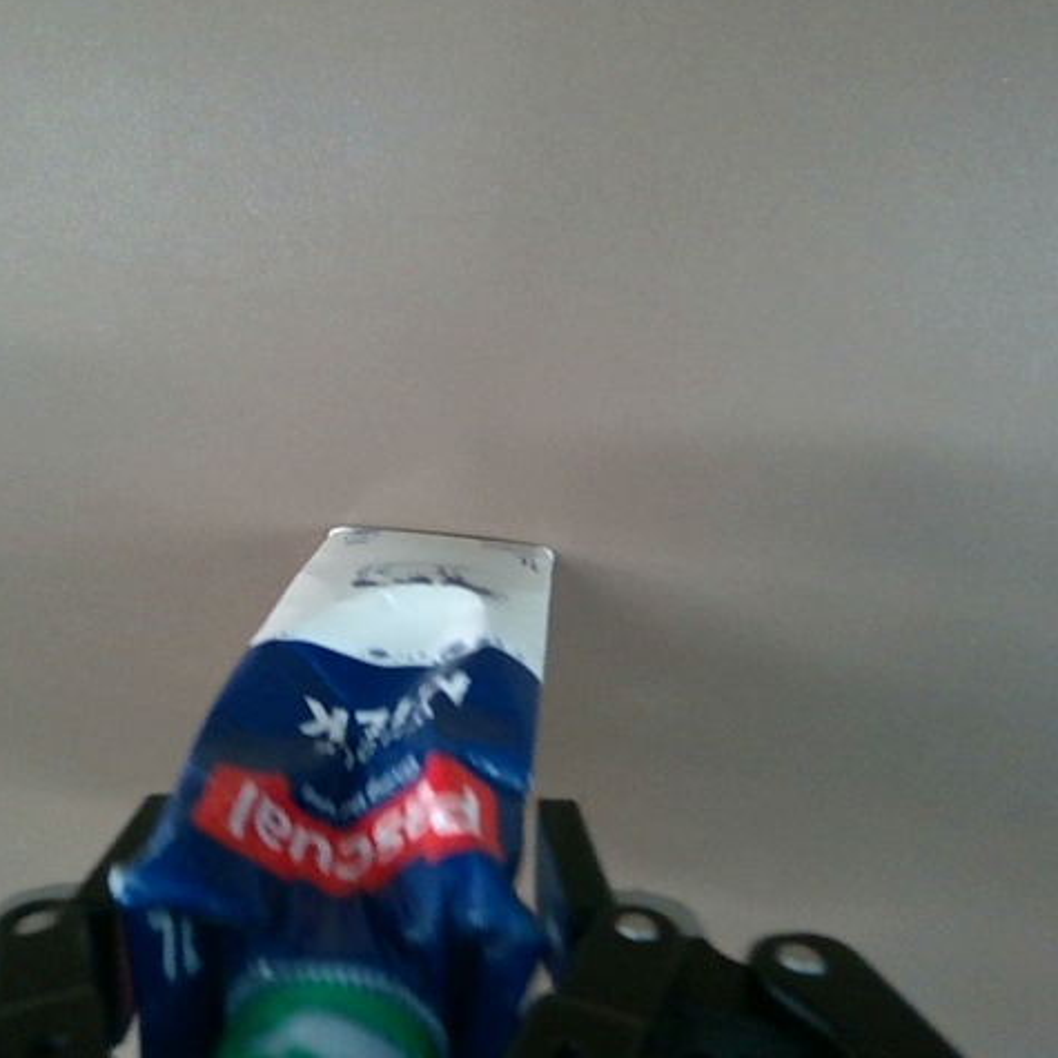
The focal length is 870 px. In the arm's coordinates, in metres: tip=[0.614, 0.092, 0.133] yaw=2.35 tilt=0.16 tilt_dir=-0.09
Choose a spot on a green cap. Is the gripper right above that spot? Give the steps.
Green cap: pixel (308, 1014)
Where the gripper would land: (439, 613)
Error right in the image: about 0.003 m
Error up in the image: about 0.014 m (as if seen from straight overhead; perspective puts the point's pixel below the landing spot)
Image right, in the arm's axes = (cos(yaw), sin(yaw)) = (cos(2.35), sin(2.35)) = (-0.703, 0.711)
Image up, in the arm's axes = (-sin(yaw), cos(yaw)) = (-0.711, -0.703)
Move = error right * image right + error up * image up = 0.003 * (-0.703, 0.711) + 0.014 * (-0.711, -0.703) = (-0.012, -0.008) m
Target = tip + move = (0.614, 0.092) + (-0.012, -0.008) = (0.602, 0.084) m
Length of the move = sqrt((-0.012)^2 + (-0.008)^2) = 0.014 m
Lined up (within 0.02 m)? 0.014 < 0.02, so yes
